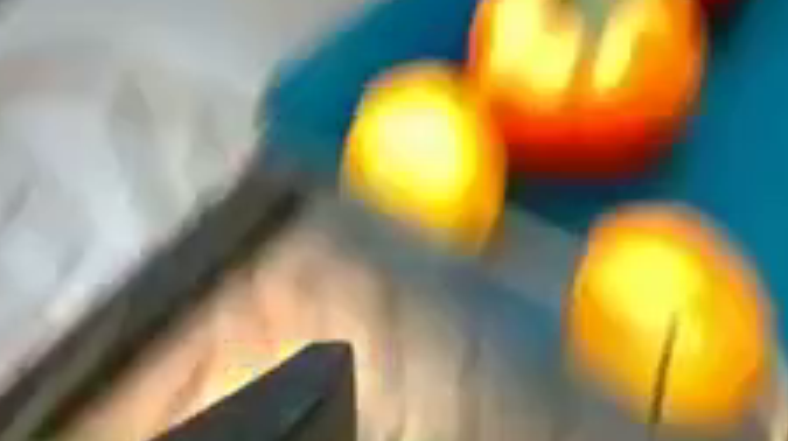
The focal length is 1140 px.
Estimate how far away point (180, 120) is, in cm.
150.9
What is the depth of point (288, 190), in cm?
40.1
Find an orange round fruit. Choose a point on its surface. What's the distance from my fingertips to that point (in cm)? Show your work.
Where the fingertips would meet: at (620, 395), depth: about 11.0 cm
Orange round fruit: at (670, 344), depth: about 30.9 cm
Forward = object depth - fingertip depth = 30.9 - 11.0 = 19.9 cm
Right of the fingertips: about 3.2 cm
Down from the fingertips: about 2.1 cm
Straight-line distance = sqrt(forward^2 + right^2 + down^2) = sqrt(19.9^2 + 3.2^2 + 2.1^2) = 20.3 cm
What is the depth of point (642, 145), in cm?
38.6
